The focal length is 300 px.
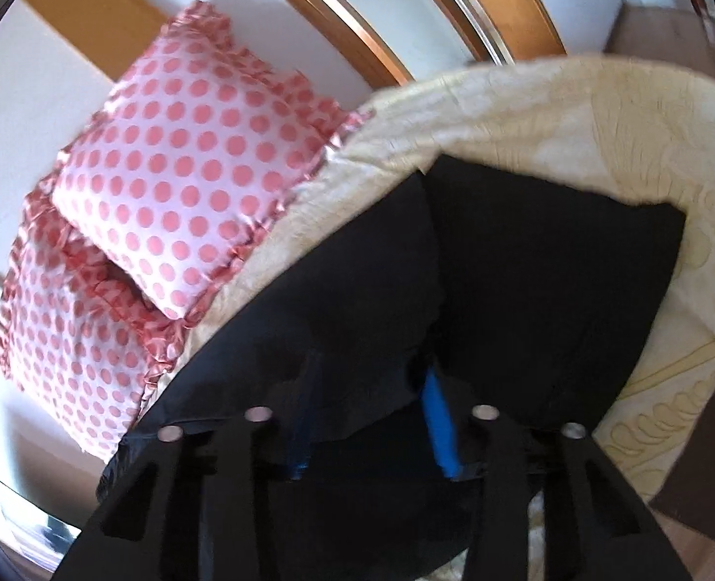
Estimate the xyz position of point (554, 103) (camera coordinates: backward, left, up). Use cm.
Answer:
(-15.6, -14.4, 13.7)

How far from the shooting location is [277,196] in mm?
386

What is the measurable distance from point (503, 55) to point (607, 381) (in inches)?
62.37

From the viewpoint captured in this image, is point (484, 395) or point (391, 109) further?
point (391, 109)

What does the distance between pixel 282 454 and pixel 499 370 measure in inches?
3.41

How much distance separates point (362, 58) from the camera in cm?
52.2

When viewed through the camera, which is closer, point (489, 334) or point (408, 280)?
point (489, 334)

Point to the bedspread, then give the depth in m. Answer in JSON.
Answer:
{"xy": [567, 122], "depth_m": 0.141}

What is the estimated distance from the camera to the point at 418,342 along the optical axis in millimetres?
138

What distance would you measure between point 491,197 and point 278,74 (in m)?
0.432

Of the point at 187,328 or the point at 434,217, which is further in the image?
the point at 187,328

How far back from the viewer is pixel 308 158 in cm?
38.9

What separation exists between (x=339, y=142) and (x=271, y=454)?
392mm

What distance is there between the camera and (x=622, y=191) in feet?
0.325

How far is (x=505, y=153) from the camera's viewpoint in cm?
16.8

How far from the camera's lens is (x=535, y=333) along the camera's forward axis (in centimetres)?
10.6

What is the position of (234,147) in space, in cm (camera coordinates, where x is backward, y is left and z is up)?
(-34.3, 16.3, 18.4)

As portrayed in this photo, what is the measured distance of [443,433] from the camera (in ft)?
0.258
